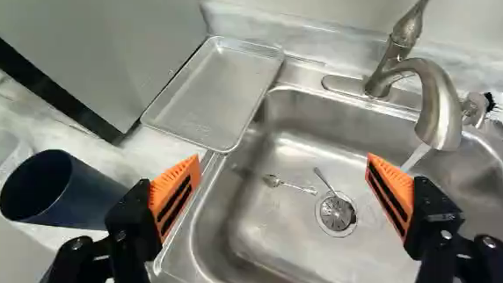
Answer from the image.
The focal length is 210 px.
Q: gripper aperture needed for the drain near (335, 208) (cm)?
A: approximately 10.7 cm
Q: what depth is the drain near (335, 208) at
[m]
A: approximately 0.577 m
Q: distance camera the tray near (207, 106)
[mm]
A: approximately 503 mm
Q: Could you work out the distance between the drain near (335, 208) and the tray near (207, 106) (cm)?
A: approximately 43.5 cm
